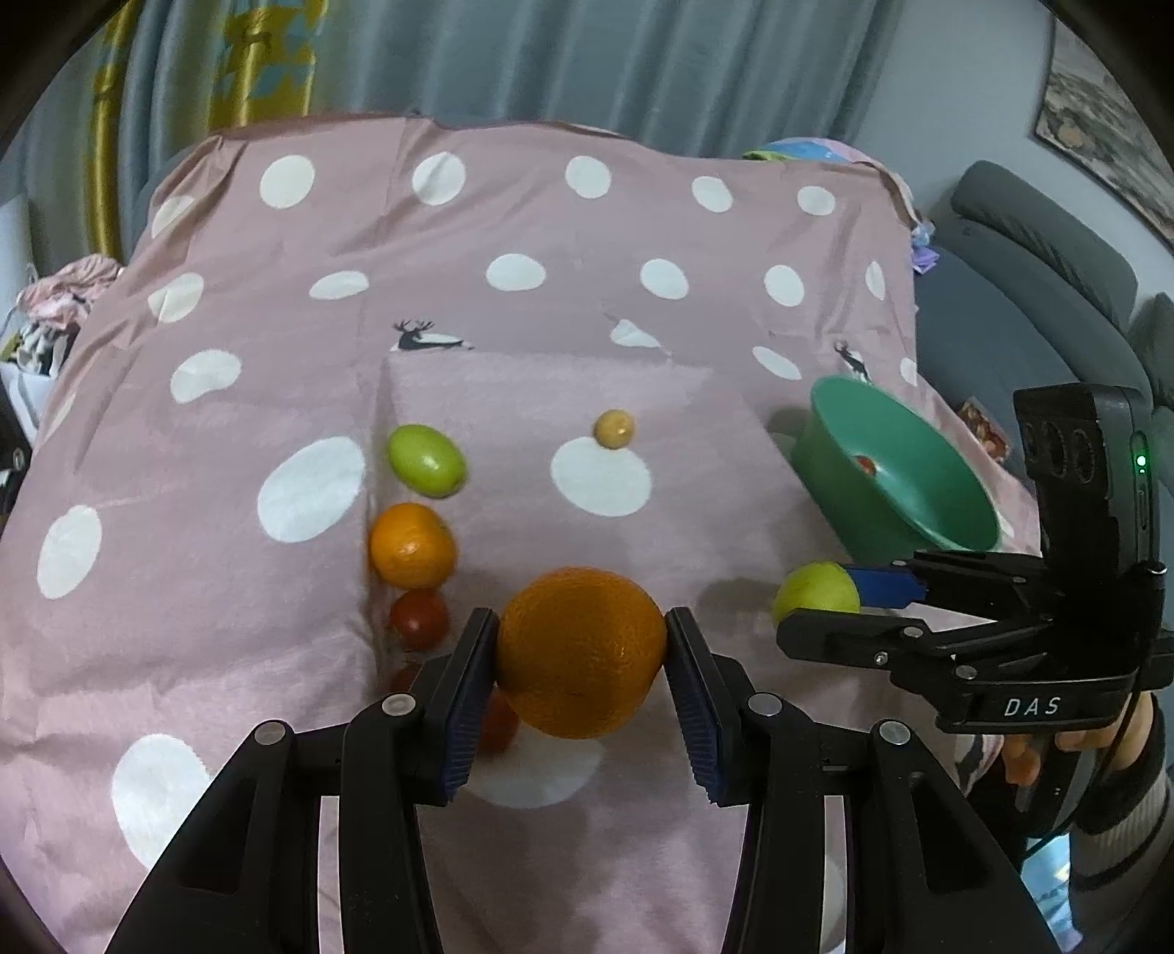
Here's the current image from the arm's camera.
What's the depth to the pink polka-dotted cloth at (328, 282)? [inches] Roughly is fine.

Roughly 16 inches from the viewpoint.

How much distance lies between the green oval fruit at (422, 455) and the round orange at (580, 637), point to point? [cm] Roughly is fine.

Roughly 18 centimeters in a straight line.

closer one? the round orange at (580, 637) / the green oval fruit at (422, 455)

the round orange

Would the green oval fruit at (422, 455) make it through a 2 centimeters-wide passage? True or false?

False

